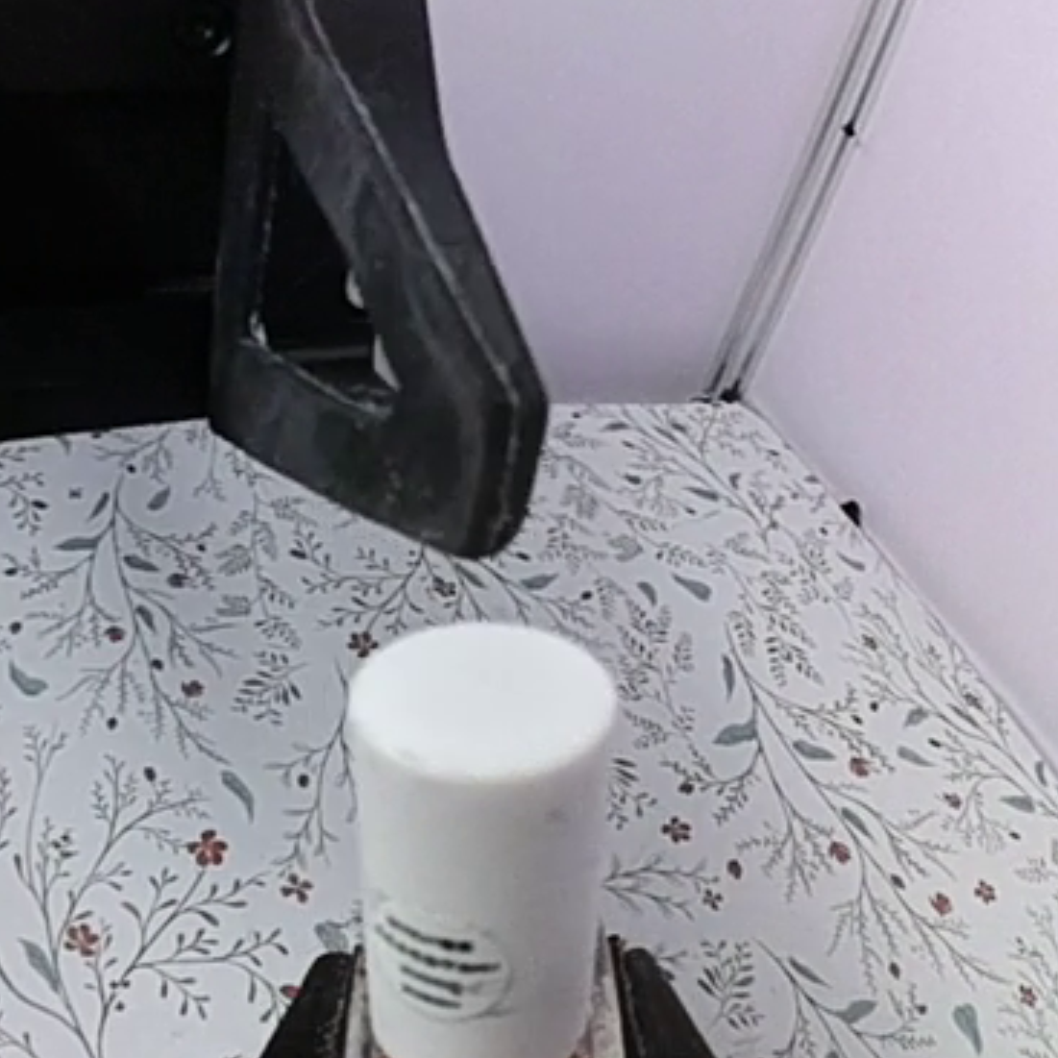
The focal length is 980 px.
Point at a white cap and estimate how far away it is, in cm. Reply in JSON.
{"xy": [477, 725], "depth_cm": 5.2}
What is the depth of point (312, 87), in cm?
9.1
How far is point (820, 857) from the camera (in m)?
0.513
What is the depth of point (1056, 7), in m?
0.592
